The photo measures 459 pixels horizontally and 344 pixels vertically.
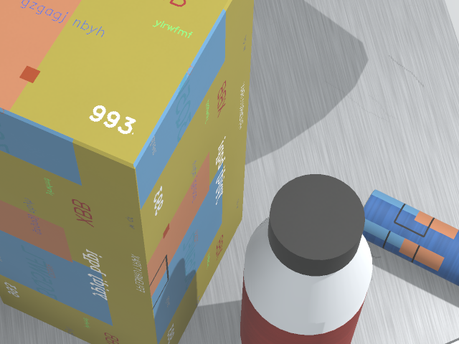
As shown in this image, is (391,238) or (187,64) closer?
(187,64)

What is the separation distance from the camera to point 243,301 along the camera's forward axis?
41.5cm

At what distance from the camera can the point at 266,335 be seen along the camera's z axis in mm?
408

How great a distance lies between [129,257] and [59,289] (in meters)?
0.071

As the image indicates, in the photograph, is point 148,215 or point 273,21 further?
point 273,21

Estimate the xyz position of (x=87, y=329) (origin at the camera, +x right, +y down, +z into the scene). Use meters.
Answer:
(-0.056, 0.062, 0.449)

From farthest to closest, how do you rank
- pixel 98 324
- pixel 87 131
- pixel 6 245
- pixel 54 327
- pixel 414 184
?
pixel 414 184 → pixel 54 327 → pixel 98 324 → pixel 6 245 → pixel 87 131

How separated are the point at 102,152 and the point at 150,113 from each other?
17 millimetres

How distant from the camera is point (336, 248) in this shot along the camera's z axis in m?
0.355

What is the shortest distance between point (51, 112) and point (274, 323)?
12.6cm

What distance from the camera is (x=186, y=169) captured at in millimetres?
357

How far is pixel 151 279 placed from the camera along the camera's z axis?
1.223ft

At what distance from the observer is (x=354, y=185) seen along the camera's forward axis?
50.1cm

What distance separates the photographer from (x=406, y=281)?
0.480m

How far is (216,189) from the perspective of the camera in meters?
0.415

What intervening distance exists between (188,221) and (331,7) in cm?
19.1

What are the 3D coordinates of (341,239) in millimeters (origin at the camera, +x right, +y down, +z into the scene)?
(35, 21, 357)
